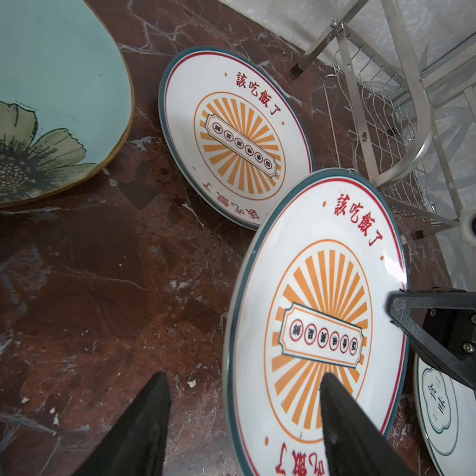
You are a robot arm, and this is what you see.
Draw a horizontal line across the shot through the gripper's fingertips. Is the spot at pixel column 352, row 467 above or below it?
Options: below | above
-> below
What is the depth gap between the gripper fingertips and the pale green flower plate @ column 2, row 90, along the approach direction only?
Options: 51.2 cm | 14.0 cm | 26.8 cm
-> 14.0 cm
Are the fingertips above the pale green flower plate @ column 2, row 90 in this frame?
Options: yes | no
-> no
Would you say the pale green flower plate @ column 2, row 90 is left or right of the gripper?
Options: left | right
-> left
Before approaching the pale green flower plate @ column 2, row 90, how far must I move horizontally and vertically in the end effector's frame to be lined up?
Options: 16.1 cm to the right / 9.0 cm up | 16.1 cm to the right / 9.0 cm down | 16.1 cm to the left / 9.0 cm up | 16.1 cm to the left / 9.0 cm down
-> 16.1 cm to the left / 9.0 cm up
